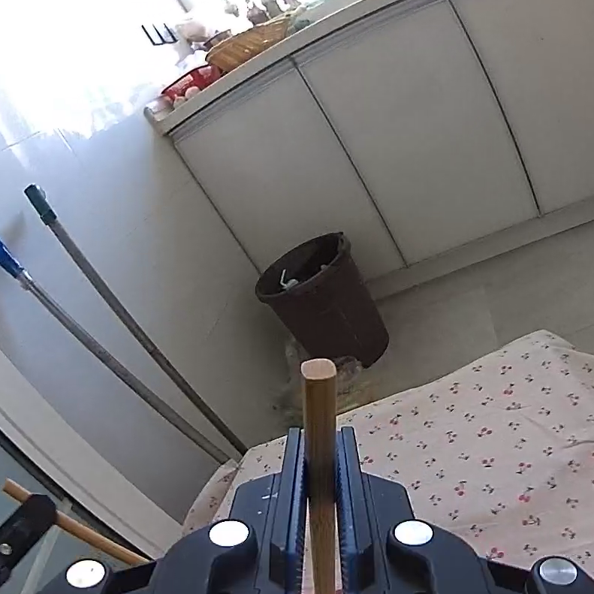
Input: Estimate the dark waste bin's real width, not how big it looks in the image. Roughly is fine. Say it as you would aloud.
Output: two hundred fifteen millimetres
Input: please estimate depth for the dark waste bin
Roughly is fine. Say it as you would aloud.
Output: one thousand seventy-one millimetres
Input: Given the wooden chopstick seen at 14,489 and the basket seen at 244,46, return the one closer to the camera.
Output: the wooden chopstick
